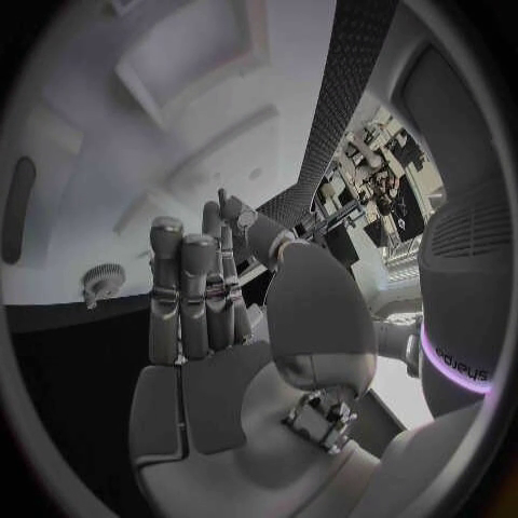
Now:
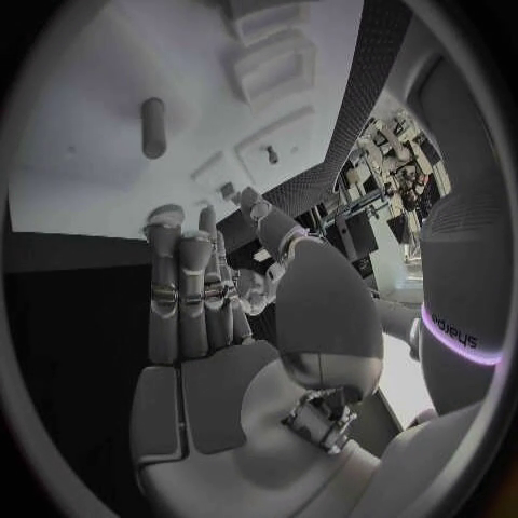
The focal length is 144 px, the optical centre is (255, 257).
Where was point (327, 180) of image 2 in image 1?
[303, 200]
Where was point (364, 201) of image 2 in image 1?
[341, 214]
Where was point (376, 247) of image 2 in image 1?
[356, 258]
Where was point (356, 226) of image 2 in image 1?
[335, 239]
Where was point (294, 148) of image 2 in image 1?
[257, 170]
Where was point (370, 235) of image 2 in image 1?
[350, 246]
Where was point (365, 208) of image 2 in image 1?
[342, 221]
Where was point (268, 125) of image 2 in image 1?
[210, 142]
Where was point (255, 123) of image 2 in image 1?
[188, 141]
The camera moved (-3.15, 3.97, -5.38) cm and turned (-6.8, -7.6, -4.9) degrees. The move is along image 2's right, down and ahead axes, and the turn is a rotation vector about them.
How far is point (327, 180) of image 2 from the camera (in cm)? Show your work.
In image 1: (303, 200)
Lens distortion: too large to triangulate
Estimated depth ≈ 41.2 cm
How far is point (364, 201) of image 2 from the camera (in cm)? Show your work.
In image 1: (341, 214)
Lens distortion: too large to triangulate
Estimated depth ≈ 100.9 cm
